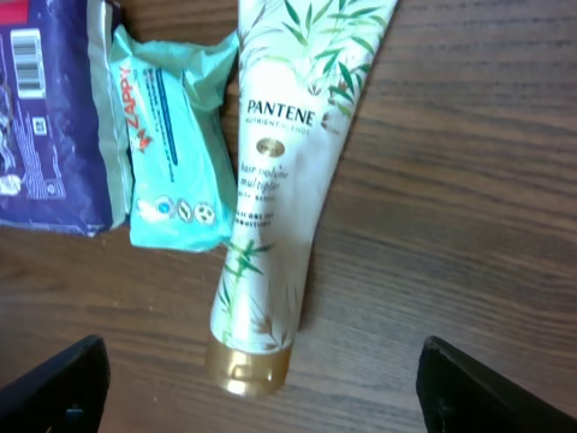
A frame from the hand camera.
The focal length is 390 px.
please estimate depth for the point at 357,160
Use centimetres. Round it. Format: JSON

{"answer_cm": 21}

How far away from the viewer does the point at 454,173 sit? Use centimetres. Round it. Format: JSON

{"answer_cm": 20}

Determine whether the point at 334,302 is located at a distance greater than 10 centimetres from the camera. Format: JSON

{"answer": true}

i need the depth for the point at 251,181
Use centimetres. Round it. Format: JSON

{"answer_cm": 18}

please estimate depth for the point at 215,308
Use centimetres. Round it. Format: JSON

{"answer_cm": 20}

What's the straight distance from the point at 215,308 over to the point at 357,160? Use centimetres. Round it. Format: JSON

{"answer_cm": 11}

